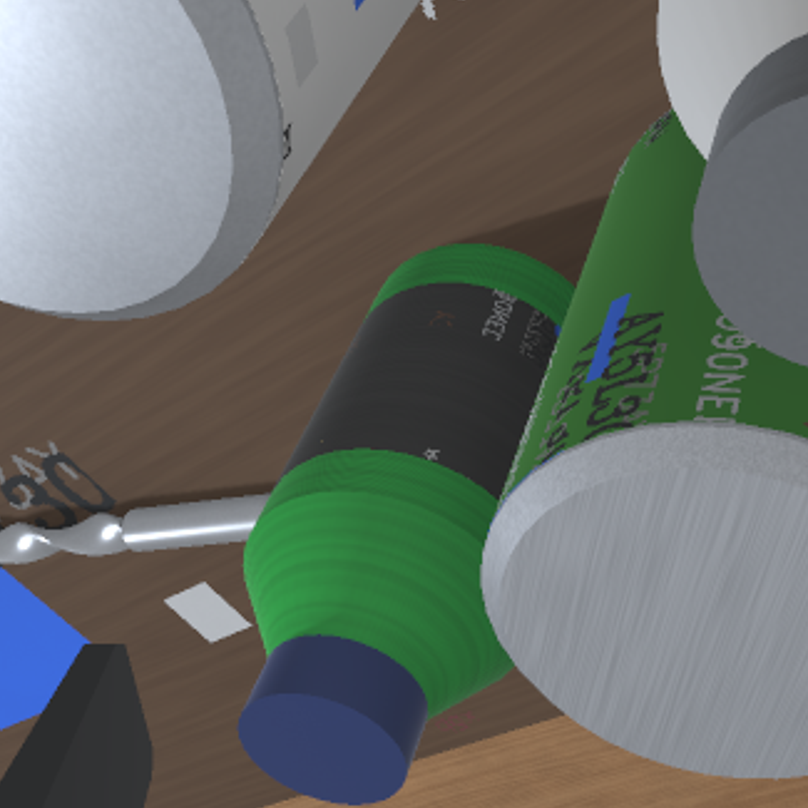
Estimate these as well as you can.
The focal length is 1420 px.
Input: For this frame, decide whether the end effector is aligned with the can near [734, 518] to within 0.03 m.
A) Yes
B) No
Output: B
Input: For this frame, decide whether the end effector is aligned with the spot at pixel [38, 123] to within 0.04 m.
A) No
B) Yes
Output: A
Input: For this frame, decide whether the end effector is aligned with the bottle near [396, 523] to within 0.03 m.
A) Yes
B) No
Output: B
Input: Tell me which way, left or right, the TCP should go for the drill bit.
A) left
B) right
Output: A
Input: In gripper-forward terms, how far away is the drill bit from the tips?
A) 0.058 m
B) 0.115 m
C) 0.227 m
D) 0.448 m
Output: C
